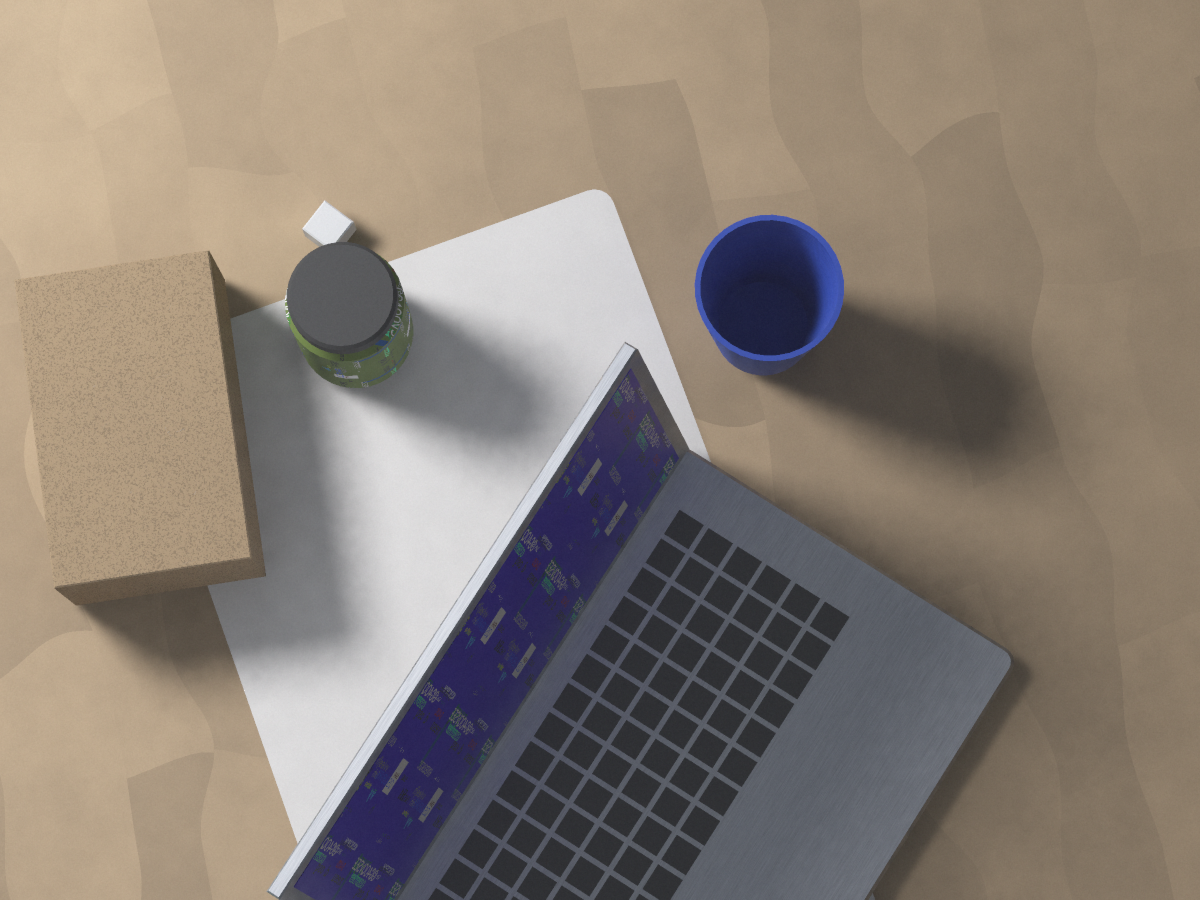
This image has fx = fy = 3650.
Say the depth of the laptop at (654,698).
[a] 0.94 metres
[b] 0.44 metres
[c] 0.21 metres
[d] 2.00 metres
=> d
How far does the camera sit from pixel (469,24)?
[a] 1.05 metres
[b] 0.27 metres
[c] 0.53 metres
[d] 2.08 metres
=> d
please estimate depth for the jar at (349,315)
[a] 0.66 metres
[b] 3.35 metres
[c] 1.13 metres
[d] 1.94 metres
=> d
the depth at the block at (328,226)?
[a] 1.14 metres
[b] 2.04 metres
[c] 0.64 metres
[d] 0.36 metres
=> b
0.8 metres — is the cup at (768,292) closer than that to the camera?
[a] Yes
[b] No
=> b
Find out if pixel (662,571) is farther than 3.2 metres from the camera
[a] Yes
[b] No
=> b
